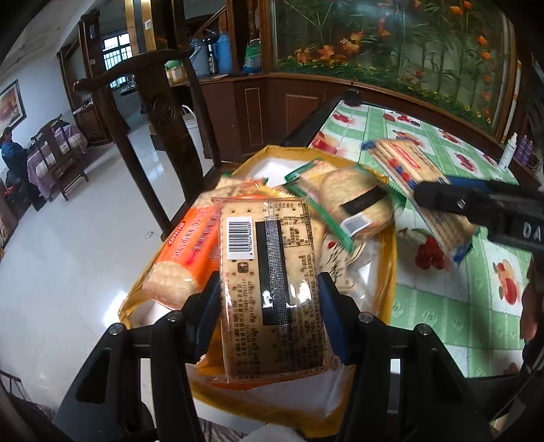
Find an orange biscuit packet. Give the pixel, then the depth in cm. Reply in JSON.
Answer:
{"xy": [190, 248], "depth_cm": 13.7}

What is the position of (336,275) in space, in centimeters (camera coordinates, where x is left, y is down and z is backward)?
(-5.1, 3.9, -15.1)

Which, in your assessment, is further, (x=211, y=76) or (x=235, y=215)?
(x=211, y=76)

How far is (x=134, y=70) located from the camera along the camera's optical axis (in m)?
0.324

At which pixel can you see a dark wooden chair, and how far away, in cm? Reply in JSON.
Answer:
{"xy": [163, 116], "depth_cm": 48.0}

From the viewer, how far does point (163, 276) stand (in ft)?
0.411

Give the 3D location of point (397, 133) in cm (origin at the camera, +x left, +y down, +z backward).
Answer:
(-34.8, -24.8, -45.2)

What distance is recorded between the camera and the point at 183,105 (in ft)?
5.254

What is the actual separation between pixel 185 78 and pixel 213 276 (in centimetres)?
182.8

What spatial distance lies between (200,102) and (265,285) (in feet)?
2.347

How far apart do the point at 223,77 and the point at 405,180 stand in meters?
1.514

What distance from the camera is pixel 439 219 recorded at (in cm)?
11.1

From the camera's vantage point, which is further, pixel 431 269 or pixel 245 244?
pixel 431 269

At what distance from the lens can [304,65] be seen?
1.085m

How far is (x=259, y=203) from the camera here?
129 millimetres

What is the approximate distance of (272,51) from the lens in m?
1.071

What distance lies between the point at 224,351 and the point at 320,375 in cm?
9.9

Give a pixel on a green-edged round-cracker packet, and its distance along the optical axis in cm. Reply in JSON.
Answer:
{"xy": [343, 201], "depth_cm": 17.5}

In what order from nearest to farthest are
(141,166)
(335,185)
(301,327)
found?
(301,327)
(335,185)
(141,166)

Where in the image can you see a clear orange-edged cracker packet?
[269, 272]

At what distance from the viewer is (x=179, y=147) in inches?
21.78
